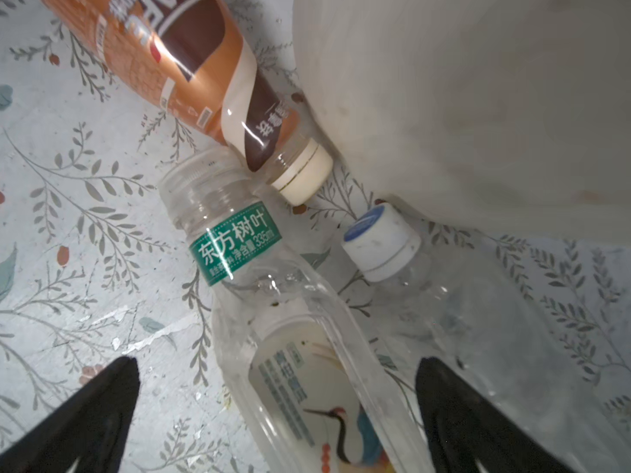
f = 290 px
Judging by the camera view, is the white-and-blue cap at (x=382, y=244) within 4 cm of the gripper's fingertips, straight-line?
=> no
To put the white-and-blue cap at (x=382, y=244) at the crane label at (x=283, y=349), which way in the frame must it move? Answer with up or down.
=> down
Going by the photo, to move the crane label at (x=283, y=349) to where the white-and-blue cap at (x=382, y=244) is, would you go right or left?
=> right
